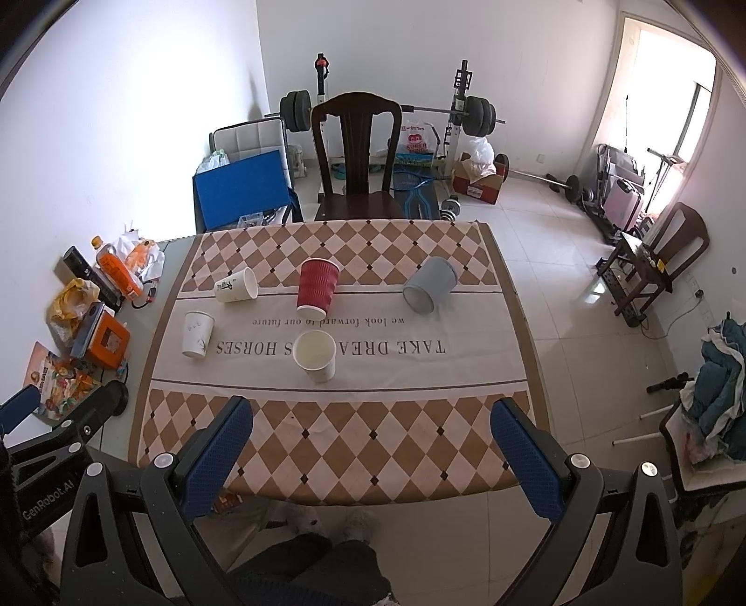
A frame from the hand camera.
Is the grey-blue mug's center x pixel coordinate less than the red ribbed cup at pixel [317, 289]'s?
no
If the red ribbed cup at pixel [317, 289] and the grey-blue mug swapped places, which way would the grey-blue mug have to move across the image, right or left?
left
